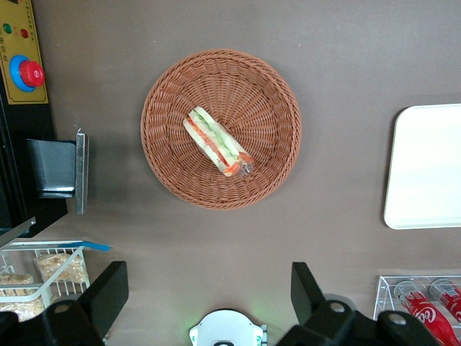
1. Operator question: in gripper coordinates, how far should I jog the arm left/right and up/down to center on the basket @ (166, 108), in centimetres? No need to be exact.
left 11 centimetres, then up 12 centimetres
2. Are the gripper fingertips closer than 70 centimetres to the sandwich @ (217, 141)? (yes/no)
yes
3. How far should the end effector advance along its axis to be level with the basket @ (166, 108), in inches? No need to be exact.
16 inches
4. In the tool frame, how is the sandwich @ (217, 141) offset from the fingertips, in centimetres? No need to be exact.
left 1 centimetre, then up 6 centimetres, then forward 32 centimetres
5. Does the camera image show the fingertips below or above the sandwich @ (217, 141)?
below
